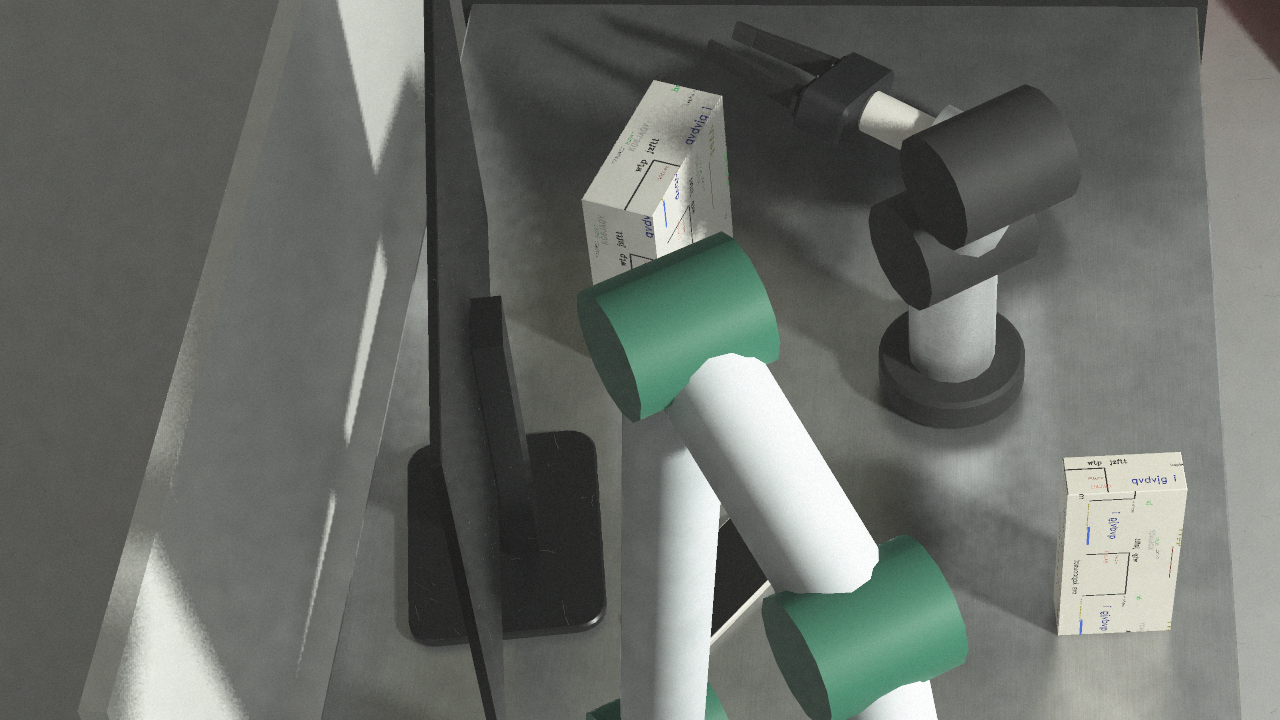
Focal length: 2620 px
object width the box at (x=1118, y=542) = 10 cm.
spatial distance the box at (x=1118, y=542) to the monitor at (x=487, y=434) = 52 cm.
